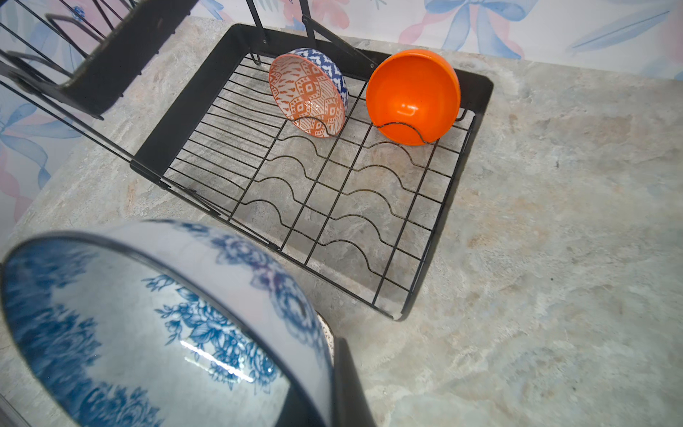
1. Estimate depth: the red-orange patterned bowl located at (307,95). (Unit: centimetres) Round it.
It's about 36 centimetres away.
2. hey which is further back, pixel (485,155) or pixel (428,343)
pixel (485,155)
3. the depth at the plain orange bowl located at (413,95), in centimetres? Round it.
Approximately 32 centimetres.
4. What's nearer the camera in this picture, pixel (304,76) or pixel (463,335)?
The closer one is pixel (463,335).
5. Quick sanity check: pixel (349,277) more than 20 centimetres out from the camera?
yep
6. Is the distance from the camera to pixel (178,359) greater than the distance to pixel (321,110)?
nope
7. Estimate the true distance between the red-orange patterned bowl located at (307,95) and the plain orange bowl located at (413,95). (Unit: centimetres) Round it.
That's roughly 15 centimetres.
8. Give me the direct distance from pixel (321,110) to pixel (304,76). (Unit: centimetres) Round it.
Looks like 5 centimetres.
